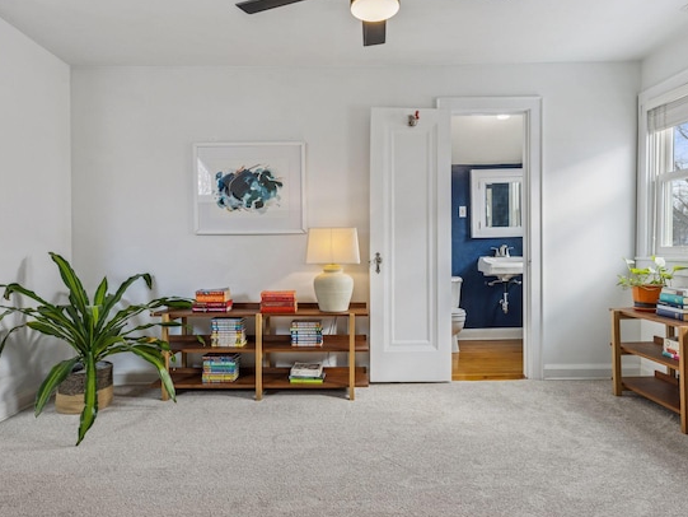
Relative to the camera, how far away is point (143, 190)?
3517 millimetres

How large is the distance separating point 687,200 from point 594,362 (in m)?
1.35

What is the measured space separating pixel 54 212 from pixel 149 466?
84.2 inches

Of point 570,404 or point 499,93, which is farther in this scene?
point 499,93

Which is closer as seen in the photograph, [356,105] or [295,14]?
[295,14]

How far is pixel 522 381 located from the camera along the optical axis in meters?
3.50

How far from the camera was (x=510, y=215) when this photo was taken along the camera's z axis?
5.10 m

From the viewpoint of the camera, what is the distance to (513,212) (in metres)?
5.10

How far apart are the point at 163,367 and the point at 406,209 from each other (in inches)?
79.0

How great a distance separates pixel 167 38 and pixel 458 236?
3.47 meters

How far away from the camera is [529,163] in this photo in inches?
139

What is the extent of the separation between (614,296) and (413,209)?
174cm

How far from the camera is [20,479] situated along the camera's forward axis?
79.4 inches

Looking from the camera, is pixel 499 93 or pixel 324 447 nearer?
pixel 324 447

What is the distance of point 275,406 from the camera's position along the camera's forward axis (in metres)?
2.94

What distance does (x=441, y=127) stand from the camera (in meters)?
3.42

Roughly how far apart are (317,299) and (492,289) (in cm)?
266

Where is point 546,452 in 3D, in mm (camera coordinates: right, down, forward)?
(1010, 969, 2260)

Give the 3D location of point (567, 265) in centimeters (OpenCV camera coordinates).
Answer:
(176, 5, 355)

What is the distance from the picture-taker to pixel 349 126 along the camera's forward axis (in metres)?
3.52

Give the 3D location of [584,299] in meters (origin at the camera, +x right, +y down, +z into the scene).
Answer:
(1.89, 0.32, 3.56)

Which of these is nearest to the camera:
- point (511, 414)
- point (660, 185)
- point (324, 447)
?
point (324, 447)

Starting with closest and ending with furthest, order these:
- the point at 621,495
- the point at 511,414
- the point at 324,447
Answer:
1. the point at 621,495
2. the point at 324,447
3. the point at 511,414
